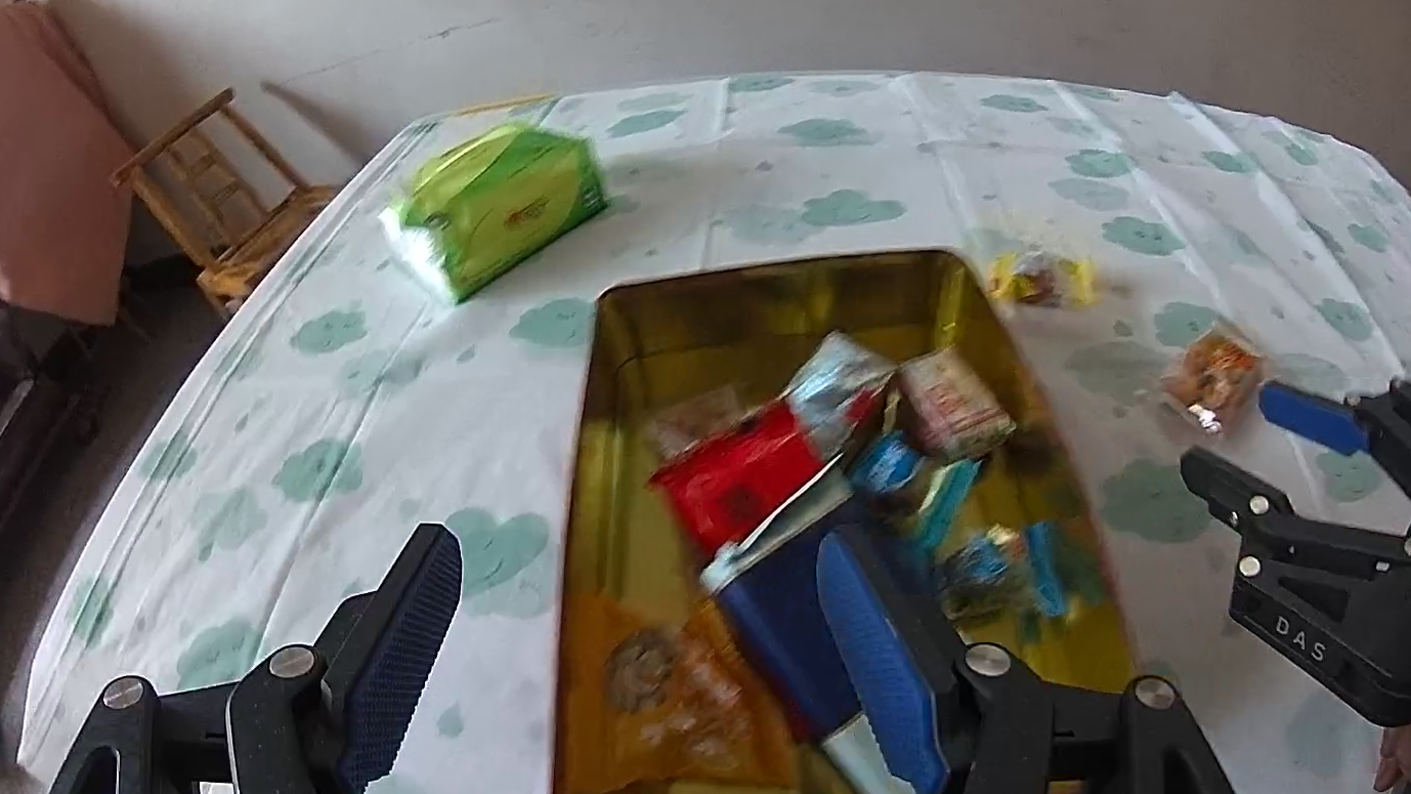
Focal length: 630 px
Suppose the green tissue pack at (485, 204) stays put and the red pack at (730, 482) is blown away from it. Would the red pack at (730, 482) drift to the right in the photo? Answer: yes
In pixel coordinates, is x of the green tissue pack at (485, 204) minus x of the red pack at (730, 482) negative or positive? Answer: negative
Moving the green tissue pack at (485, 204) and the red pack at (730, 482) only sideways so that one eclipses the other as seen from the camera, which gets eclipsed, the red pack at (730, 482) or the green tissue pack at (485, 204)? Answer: the green tissue pack
